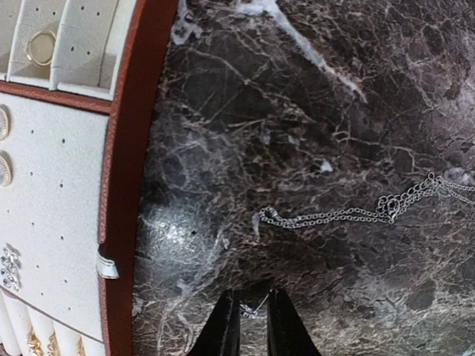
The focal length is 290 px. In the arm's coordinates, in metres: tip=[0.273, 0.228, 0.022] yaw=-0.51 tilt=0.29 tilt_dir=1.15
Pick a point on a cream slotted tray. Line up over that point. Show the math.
Cream slotted tray: at (130, 121)
Spot straight below the gripper: (254, 285)
Offset right in the picture: about -0.037 m
Offset up in the picture: about 0.063 m
Picture right, in the arm's axes = (cos(yaw), sin(yaw)) = (cos(-0.51), sin(-0.51)) = (0.873, -0.488)
Picture up, in the arm's axes = (-sin(yaw), cos(yaw)) = (0.488, 0.873)
Move = offset right * picture right + offset up * picture up = -0.037 * (0.873, -0.488) + 0.063 * (0.488, 0.873) = (-0.002, 0.073) m
Goal = tip + move = (0.273, 0.228) + (-0.002, 0.073) = (0.271, 0.301) m
Length of the move = sqrt((-0.002)^2 + 0.073^2) = 0.073 m
Already lined up (within 0.02 m)? 0.073 >= 0.02, so no
